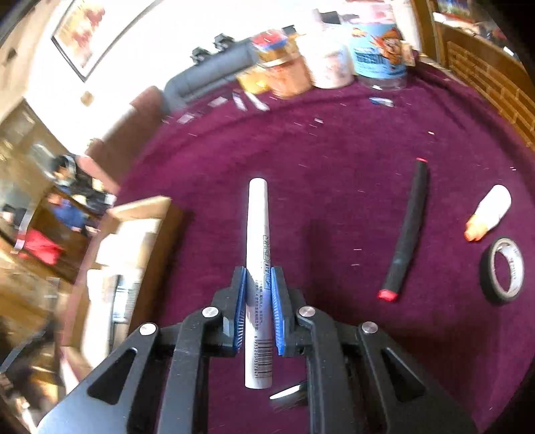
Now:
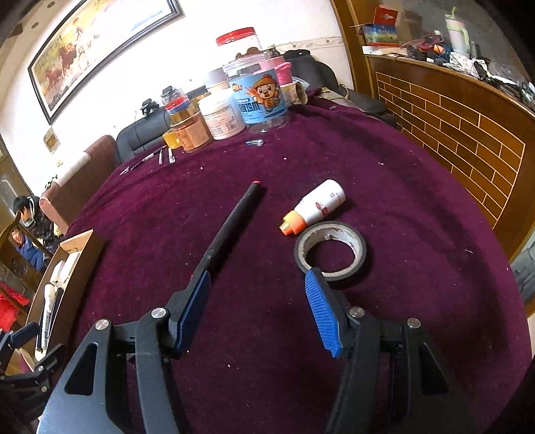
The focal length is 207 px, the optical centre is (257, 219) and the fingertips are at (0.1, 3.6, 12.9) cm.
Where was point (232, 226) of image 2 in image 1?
[415, 218]
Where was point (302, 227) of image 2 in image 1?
[484, 234]
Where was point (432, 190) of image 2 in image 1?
out of view
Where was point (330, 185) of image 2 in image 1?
[502, 192]
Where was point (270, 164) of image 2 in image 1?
[415, 135]
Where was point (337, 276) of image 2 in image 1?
[508, 297]
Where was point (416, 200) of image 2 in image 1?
out of view
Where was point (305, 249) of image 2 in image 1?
[494, 263]
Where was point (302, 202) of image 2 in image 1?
[481, 204]
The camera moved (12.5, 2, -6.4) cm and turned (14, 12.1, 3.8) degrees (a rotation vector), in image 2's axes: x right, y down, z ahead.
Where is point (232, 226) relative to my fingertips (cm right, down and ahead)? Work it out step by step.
Same point in image 1: (415, 218)
Lens distortion: too large to triangulate
Estimated depth ~ 21.4 cm
Right of the camera = (x - centre x) * depth / focal length = (232 - 257) * 21.4 / 207 = -2.6 cm
Down from the camera = (y - centre y) * depth / focal length = (226 - 219) * 21.4 / 207 = 0.7 cm
Offset = (right, down, depth) - fingertips = (-2.6, 0.7, 21.4) - (0.1, 3.6, 12.9) = (-2.7, -2.9, 8.5) cm
Between the fingers? no
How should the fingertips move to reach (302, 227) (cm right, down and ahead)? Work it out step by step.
Same point in image 1: (484, 234)
Lens distortion: too large to triangulate
Estimated depth ~ 18.4 cm
Right of the camera = (x - centre x) * depth / focal length = (302 - 257) * 18.4 / 207 = 4.0 cm
Down from the camera = (y - centre y) * depth / focal length = (227 - 219) * 18.4 / 207 = 0.7 cm
Offset = (right, down, depth) - fingertips = (4.0, 0.7, 18.4) - (0.1, 3.6, 12.9) = (3.9, -2.9, 5.5) cm
Between the fingers? no
